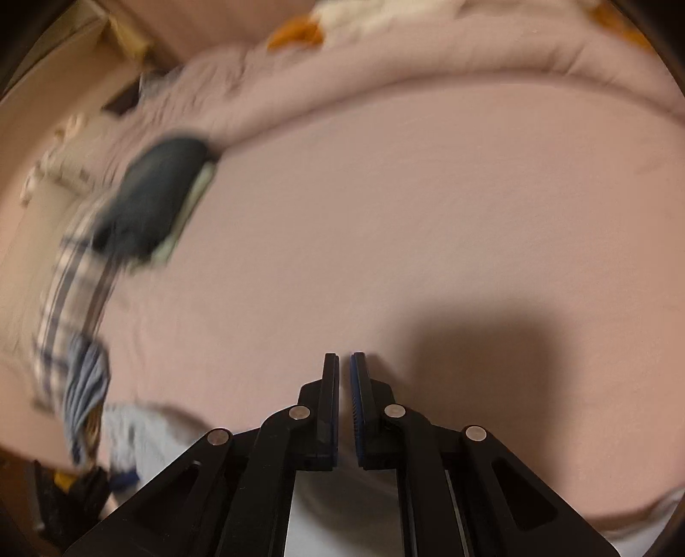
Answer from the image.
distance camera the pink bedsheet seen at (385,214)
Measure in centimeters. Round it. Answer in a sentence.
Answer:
The pink bedsheet seen at (385,214) lies at roughly 16 cm from the camera.
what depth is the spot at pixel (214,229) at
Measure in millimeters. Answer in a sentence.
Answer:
Relative to the camera, the spot at pixel (214,229) sits at a depth of 266 mm.
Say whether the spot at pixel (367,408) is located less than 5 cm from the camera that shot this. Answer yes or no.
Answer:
no
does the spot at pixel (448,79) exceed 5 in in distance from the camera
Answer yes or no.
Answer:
yes
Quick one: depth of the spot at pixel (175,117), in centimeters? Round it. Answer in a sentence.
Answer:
The depth of the spot at pixel (175,117) is 50 cm.
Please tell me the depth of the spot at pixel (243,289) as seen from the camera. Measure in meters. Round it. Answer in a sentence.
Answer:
Looking through the camera, the spot at pixel (243,289) is about 0.19 m away.
